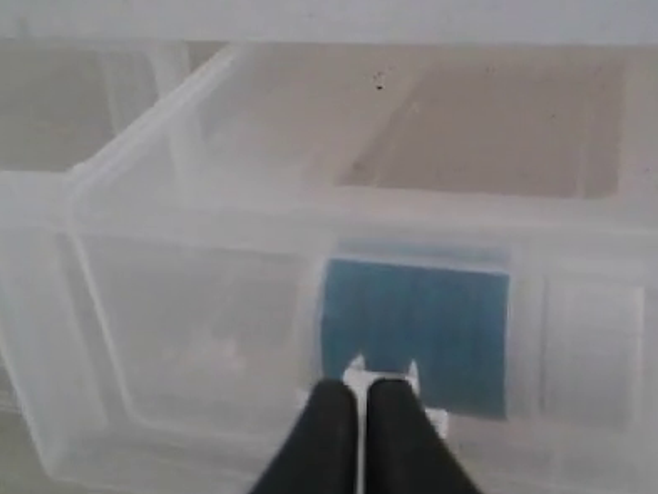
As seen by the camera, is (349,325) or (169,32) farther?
(169,32)

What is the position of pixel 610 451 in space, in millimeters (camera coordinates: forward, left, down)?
(276, -94, 68)

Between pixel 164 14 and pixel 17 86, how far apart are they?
68 mm

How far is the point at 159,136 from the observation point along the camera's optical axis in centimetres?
26.6

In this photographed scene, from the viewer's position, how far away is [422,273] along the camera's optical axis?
0.552 ft

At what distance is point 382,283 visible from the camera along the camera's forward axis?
17.2 centimetres

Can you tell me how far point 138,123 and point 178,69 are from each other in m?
0.023

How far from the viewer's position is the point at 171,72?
254 millimetres

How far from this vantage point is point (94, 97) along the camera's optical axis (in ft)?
0.888

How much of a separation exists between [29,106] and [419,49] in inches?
5.46

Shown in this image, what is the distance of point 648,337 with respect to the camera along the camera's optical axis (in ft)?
0.824

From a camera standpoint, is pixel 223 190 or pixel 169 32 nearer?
pixel 169 32

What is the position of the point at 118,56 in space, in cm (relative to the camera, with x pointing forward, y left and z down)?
(25.7, 6.5, -5.9)

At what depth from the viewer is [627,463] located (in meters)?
0.275

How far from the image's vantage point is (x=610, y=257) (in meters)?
0.244

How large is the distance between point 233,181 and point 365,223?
0.160 feet

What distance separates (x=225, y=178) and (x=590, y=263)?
0.401 feet

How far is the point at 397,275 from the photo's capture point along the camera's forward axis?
17.0cm

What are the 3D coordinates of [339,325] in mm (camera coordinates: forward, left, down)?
(176, -2, 17)

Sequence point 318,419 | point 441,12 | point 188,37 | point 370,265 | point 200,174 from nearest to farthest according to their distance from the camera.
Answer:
point 318,419
point 370,265
point 441,12
point 188,37
point 200,174

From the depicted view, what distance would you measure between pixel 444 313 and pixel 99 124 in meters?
0.157

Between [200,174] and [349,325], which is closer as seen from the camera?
[349,325]

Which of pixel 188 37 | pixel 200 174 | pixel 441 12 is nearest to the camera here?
pixel 441 12
